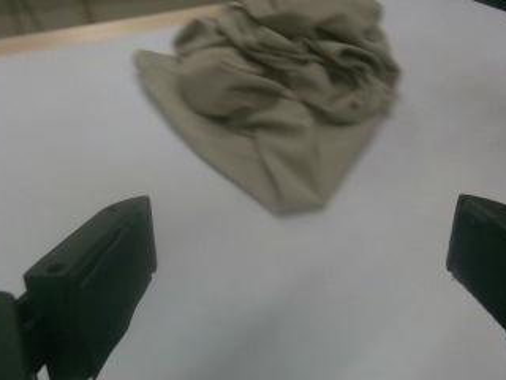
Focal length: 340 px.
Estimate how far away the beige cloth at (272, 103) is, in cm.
25.7
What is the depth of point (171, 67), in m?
0.299
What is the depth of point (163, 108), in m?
0.264
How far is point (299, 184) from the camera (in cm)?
21.7
